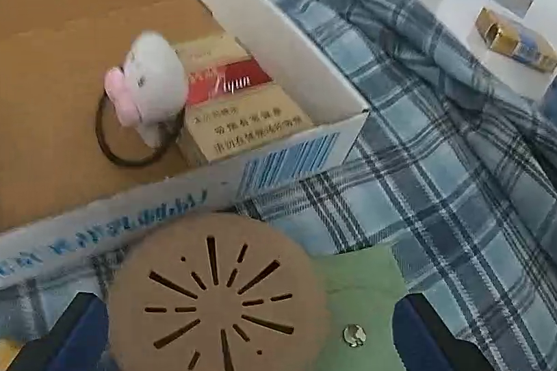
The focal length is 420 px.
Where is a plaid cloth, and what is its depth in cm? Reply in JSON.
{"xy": [534, 261], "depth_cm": 20.0}
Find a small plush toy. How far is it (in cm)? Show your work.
Location: (146, 91)
Edge pixels: (120, 123), (177, 57)
Apparent size = √((177 − 120)² + (123 − 57)²) = 87 px
Actual size ≈ 3.8 cm
Depth = focal length × actual size ÷ apparent size = 420 × 3.8 ÷ 87 = 18.3 cm
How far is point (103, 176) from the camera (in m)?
0.187
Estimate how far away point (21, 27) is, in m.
0.236
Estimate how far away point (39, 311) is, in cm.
14.6
